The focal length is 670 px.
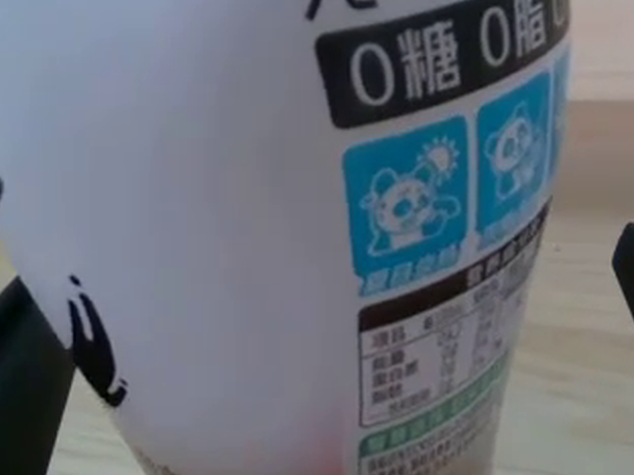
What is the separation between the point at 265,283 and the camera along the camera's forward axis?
0.188ft

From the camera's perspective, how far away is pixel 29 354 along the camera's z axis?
92 mm

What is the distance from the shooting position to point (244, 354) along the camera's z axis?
61mm

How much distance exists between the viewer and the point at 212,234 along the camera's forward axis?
2.18 inches

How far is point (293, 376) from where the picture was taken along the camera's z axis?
0.06 m

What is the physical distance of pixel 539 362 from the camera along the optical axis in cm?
22.7

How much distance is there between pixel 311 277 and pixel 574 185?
285mm

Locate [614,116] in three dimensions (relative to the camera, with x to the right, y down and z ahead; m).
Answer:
(0.161, -0.065, 0.365)

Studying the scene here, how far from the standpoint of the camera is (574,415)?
20.7 cm

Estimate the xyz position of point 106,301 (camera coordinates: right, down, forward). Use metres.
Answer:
(-0.020, 0.006, 0.062)

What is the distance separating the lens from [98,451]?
223mm

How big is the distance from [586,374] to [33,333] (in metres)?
0.18

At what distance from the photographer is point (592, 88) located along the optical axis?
0.39 m

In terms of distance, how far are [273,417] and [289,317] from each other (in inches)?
0.48

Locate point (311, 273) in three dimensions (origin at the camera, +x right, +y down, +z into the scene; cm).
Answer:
(0.0, 0.3, 5.7)
